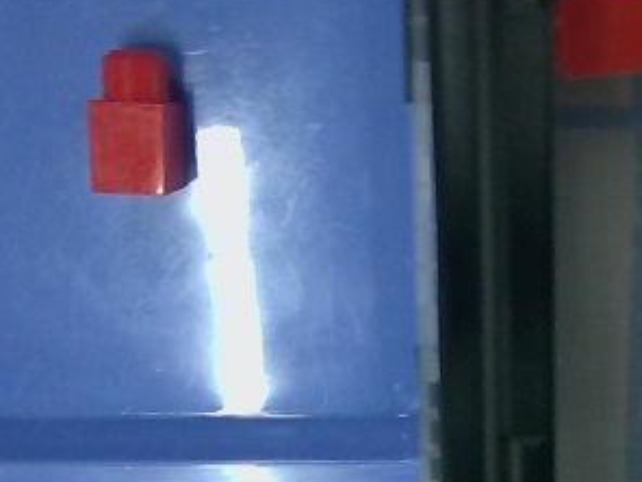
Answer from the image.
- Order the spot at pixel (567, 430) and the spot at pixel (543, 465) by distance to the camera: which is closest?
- The spot at pixel (543, 465)
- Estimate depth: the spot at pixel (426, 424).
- 27.9 cm
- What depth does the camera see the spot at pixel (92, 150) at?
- 41.5 cm
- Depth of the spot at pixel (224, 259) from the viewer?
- 45.0 cm
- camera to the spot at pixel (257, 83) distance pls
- 43.6 cm
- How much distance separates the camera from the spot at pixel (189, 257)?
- 45.1 cm
